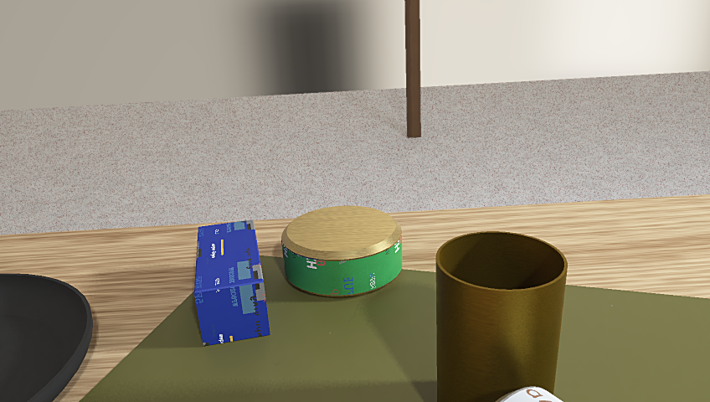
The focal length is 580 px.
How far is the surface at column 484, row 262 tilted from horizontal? 89°.
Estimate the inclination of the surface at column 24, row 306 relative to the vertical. 58°.
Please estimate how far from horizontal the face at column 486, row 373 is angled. 89°.
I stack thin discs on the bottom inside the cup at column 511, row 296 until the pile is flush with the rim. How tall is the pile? 0.079 m.
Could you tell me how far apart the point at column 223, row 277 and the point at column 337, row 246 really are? 0.077 m.
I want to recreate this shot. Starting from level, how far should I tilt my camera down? 22°.
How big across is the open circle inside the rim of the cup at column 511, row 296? 0.052 m.
